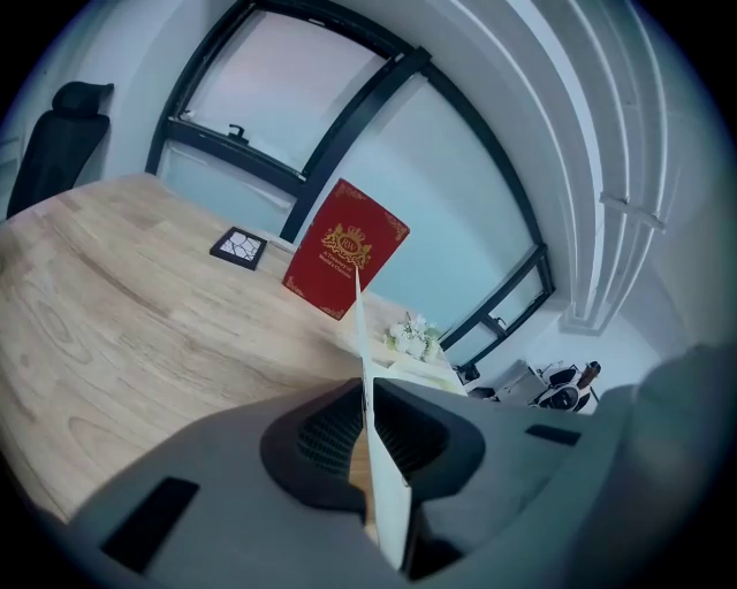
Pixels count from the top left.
(1) Tell me how far it is between the surface at (494, 422) and the surface at (481, 381). Use a full sentence.
Solution: The 3D distance between the surface at (494, 422) and the surface at (481, 381) comes to 112.3 inches.
(2) Estimate the camera's range to the surface at (494, 422). Use a full sentence.
Solution: The depth of the surface at (494, 422) is 1.8 inches.
(3) Is the camera more than 50 inches away from the surface at (226, 166)? Answer yes or no.
Solution: no
(4) What depth would a depth sensor at the camera report for the surface at (498, 153)? Use a full sentence.
Solution: Seen from the camera, the surface at (498, 153) lies at a depth of 28.1 inches.
